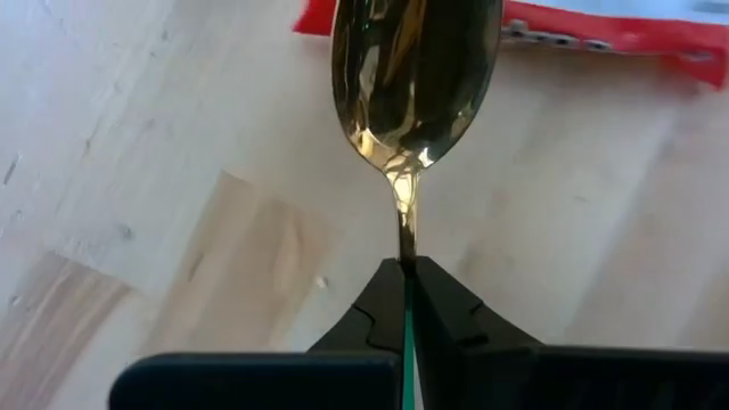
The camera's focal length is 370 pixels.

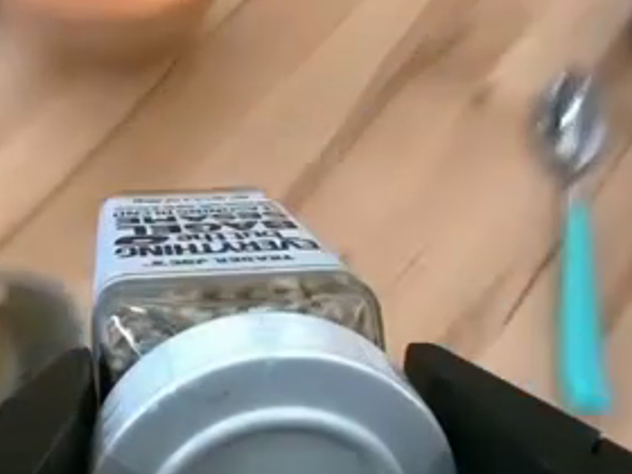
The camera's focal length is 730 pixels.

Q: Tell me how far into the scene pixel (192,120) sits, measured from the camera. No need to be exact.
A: 41 centimetres
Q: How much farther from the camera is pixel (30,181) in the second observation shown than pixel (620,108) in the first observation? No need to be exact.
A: 24 centimetres
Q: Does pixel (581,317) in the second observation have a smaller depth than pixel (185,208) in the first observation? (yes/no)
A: no
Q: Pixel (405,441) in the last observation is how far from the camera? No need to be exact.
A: 9 centimetres
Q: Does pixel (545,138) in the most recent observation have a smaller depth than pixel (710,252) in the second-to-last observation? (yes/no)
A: no
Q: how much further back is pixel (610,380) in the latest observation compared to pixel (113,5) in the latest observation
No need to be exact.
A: 6 centimetres
